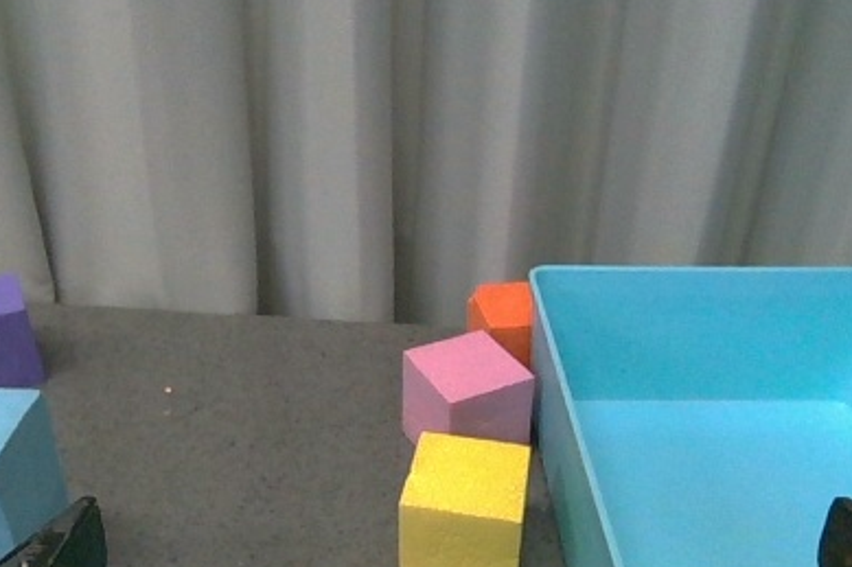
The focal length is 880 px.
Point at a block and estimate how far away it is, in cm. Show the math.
Pixel: (463, 506)
Edges: (398, 513), (522, 527)
Size in pixels = √((522 − 398)² + (527 − 513)²) = 125 px
Real size ≈ 6.0 cm
Depth = focal length × real size / size in pixels = 880 × 6.0 / 125 = 42.2 cm
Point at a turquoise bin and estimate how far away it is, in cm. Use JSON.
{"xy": [719, 401], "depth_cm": 60.3}
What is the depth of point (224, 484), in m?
0.53
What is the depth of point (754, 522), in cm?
49.8
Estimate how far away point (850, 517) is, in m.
0.10
